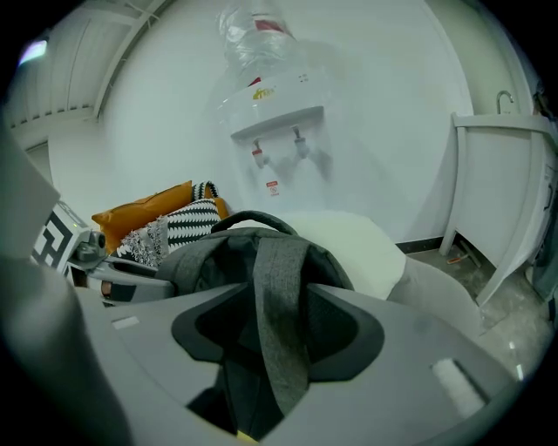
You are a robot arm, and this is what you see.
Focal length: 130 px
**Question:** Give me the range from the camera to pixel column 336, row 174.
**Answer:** 309 mm, roughly.

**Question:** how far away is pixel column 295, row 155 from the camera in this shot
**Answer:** Around 316 mm.

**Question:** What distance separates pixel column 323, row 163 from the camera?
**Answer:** 305 mm, roughly.

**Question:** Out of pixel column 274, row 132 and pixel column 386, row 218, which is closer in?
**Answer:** Pixel column 274, row 132 is the nearer one.

